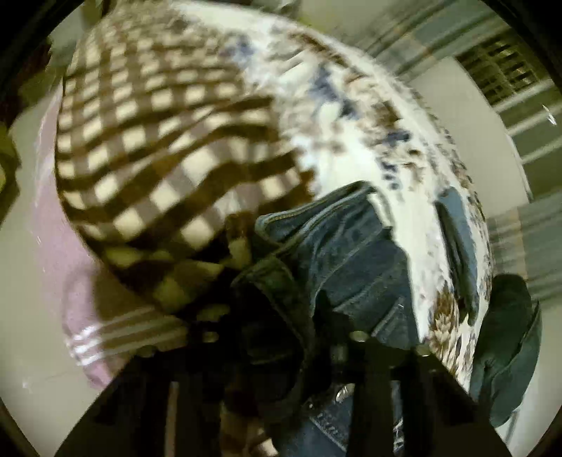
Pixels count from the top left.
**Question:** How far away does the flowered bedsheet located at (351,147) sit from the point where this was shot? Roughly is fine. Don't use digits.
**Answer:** twenty-three centimetres

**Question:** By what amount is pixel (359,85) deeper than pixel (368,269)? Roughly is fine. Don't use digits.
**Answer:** eighteen centimetres

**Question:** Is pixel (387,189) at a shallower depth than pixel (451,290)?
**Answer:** yes

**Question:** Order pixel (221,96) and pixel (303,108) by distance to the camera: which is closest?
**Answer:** pixel (221,96)

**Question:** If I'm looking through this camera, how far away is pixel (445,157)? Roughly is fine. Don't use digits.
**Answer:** sixty-one centimetres

